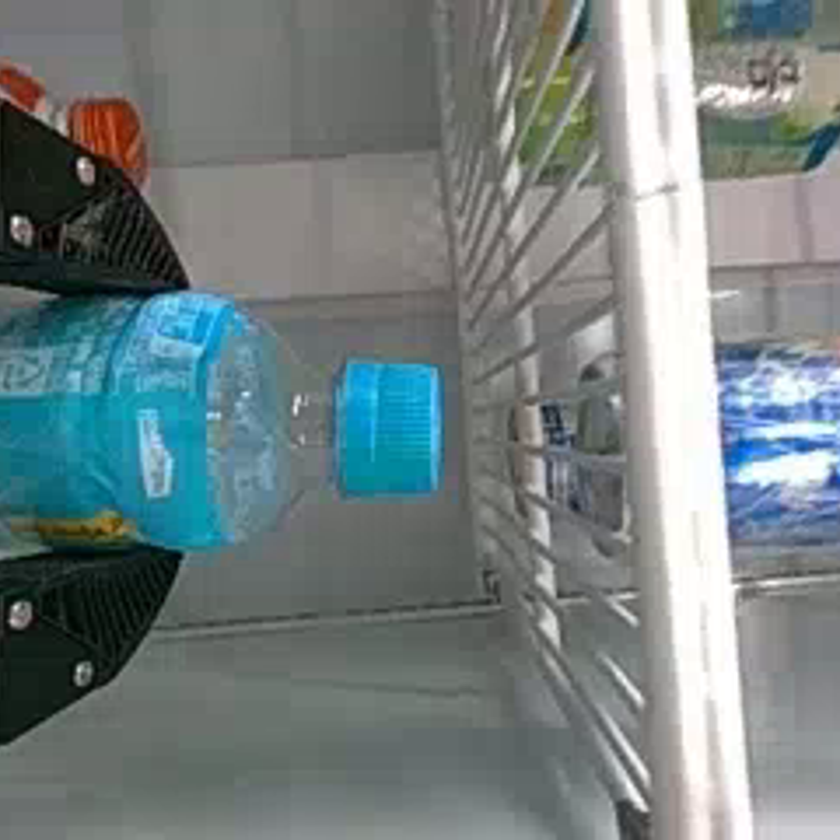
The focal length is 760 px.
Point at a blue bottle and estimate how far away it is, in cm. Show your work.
Pixel: (89, 421)
Edge pixels: (118, 299), (118, 544)
Size in the image = 544 − 299 = 245 px
Physical size ≈ 5.3 cm
Distance from the camera = focal length × physical size / size in the image = 760 × 5.3 / 245 = 16.4 cm
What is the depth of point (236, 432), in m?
0.166
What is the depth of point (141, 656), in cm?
39.3
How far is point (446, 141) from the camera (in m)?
0.450
